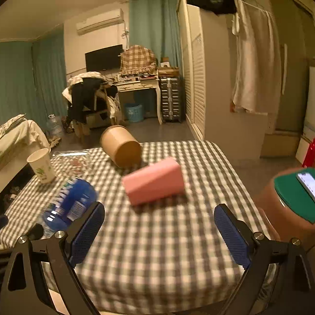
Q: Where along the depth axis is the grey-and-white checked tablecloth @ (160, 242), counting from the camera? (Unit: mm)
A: 182
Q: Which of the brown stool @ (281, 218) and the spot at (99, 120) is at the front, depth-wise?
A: brown stool @ (281, 218)
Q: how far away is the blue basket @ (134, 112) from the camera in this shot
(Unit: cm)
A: 237.1
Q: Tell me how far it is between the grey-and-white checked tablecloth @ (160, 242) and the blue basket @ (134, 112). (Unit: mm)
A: 2380
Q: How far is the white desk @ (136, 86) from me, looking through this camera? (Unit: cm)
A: 199.8
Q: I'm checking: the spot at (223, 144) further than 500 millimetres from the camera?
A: Yes
